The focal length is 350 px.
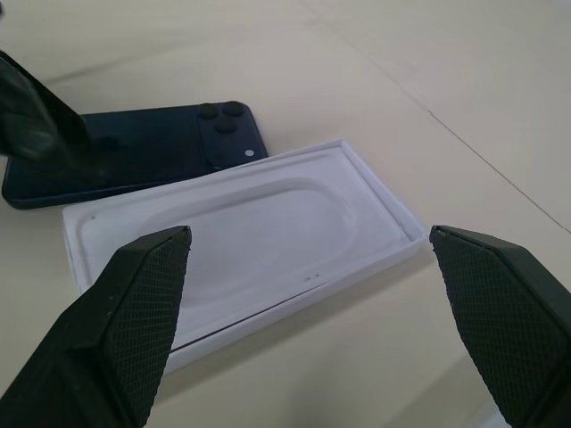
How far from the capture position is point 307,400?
14.9 centimetres

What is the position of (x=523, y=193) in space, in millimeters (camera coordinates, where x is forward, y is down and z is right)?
(252, -15, 175)

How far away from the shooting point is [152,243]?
0.264 ft

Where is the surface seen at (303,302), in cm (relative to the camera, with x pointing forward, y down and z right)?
(17.8, 4.5, 1.2)

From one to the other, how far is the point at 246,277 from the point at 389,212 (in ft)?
0.335

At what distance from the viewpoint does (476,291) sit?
79mm

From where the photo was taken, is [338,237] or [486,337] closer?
[486,337]

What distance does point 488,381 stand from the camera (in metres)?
0.074

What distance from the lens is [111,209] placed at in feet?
0.636

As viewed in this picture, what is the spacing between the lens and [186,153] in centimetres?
23.1

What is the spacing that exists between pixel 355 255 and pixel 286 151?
98 mm

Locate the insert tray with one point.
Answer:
[242, 242]

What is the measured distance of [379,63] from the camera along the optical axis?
35.5 cm

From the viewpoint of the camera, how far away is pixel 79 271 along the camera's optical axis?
0.551 ft

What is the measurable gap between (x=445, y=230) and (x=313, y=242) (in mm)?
108

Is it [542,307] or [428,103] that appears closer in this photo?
[542,307]

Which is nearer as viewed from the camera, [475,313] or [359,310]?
[475,313]

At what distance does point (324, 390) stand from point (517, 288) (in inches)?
4.34
